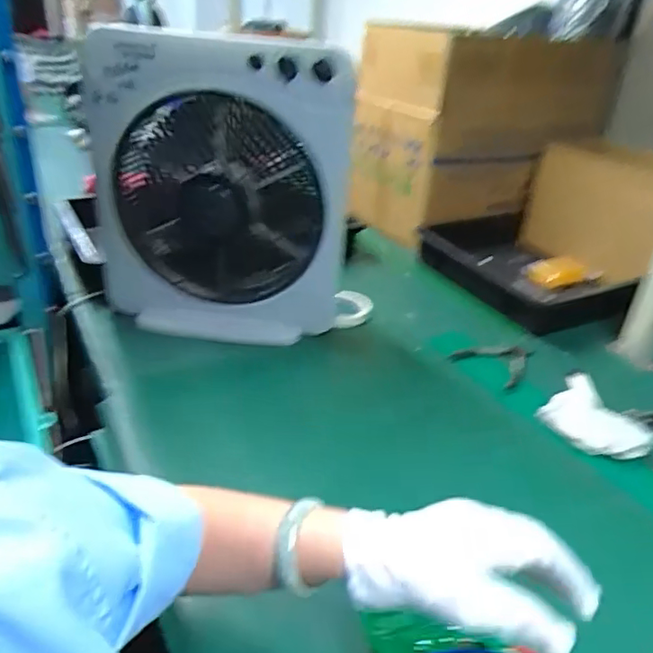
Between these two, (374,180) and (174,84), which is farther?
(374,180)

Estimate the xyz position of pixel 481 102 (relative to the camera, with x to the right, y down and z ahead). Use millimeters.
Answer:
(292, -421, 1079)

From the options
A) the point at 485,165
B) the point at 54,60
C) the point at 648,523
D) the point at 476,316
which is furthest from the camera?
the point at 485,165

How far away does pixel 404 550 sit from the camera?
395mm

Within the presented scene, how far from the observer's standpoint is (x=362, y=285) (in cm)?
103.8

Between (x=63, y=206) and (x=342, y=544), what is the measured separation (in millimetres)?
685

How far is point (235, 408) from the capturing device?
81.5 cm

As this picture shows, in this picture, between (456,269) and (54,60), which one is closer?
(54,60)

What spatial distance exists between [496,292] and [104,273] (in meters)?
0.657

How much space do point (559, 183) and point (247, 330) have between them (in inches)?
29.73

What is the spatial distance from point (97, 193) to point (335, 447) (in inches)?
19.76

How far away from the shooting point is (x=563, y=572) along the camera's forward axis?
1.234ft

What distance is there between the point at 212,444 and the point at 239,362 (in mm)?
126

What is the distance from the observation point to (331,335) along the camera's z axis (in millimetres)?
920

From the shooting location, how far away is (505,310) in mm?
990

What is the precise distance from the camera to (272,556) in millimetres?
420

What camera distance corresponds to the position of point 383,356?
2.924ft

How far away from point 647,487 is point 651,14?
2.071 m

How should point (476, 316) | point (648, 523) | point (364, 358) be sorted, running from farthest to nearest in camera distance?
1. point (476, 316)
2. point (364, 358)
3. point (648, 523)

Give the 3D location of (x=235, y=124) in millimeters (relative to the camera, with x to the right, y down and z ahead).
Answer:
(-118, -261, 740)

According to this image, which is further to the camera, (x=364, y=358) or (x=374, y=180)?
(x=374, y=180)

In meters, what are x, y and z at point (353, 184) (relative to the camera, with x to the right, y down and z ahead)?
(0.062, -0.322, 1.301)

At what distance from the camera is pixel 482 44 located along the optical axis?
100.5cm
